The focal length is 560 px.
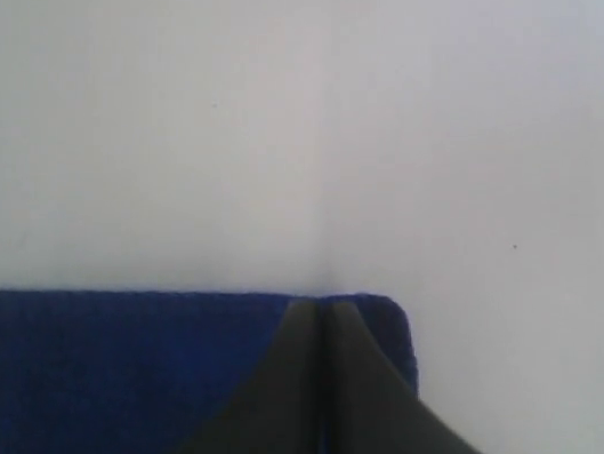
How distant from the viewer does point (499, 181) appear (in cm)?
16.9

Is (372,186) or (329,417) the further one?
(372,186)

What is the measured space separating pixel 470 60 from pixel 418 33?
0.019 meters

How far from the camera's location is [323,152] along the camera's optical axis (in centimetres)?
15.3

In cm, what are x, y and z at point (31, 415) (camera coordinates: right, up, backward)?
(-5.7, -3.9, -12.3)

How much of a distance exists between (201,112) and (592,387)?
0.453 ft

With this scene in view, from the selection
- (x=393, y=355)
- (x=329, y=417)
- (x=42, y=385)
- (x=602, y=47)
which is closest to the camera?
(x=329, y=417)

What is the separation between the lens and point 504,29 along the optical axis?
17.6cm

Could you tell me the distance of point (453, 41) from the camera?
17.0cm

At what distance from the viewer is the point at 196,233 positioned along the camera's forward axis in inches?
5.55

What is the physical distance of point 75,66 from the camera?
0.137 meters

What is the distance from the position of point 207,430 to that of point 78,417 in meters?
0.066

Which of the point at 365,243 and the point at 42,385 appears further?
the point at 365,243

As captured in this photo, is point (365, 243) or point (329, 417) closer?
point (329, 417)

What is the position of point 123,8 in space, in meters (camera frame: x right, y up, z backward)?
(-0.045, 0.055, -0.142)

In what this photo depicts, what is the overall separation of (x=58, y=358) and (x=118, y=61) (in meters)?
0.071

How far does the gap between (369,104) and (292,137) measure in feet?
0.084

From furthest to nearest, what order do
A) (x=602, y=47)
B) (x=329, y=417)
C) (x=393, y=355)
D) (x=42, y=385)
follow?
(x=602, y=47) → (x=393, y=355) → (x=42, y=385) → (x=329, y=417)

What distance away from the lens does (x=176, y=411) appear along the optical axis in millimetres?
131

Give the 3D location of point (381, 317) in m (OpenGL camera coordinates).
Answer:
(0.021, -0.023, -0.147)

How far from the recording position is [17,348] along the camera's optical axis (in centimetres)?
12.4

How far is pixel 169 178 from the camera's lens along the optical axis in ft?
0.462

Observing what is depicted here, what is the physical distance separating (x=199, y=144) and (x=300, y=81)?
0.111 feet
